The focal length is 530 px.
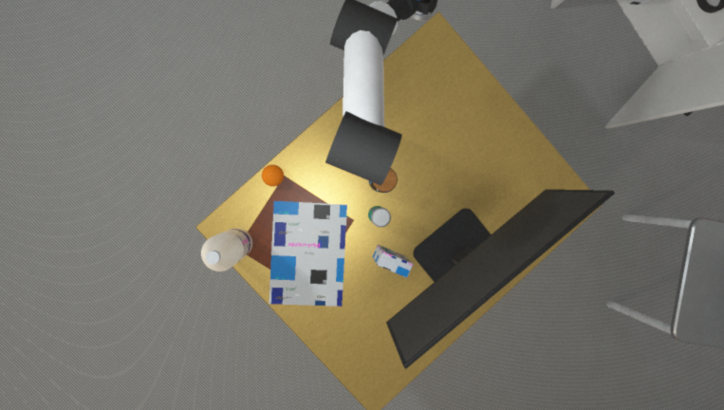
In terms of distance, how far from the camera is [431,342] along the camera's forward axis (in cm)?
107.8

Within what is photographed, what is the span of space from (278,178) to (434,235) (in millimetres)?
477

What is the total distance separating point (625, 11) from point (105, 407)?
2699 millimetres

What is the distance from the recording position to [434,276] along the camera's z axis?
5.083ft

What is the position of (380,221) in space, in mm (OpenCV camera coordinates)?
(51, 45, 1410)

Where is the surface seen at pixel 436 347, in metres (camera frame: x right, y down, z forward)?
(0.223, 0.424, 1.568)

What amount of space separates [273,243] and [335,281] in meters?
0.21

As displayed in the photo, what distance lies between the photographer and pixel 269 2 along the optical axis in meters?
2.14

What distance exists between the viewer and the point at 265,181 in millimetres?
1476

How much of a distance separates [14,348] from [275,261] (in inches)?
52.47

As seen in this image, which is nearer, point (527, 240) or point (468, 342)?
point (527, 240)

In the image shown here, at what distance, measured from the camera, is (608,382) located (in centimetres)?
227.4

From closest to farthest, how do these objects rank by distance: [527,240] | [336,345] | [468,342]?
[527,240], [336,345], [468,342]

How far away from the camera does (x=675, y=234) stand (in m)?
2.27

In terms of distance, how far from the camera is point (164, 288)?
215.3 cm

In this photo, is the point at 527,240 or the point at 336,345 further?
the point at 336,345

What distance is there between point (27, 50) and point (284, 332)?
1492mm

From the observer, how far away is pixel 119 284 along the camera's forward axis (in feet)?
7.03

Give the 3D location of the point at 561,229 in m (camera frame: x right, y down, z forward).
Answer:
(0.419, 0.051, 1.102)

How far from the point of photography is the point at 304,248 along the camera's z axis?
1.53 meters

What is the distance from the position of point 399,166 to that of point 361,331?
1.630ft

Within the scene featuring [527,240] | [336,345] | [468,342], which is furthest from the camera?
[468,342]

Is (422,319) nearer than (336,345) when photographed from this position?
Yes
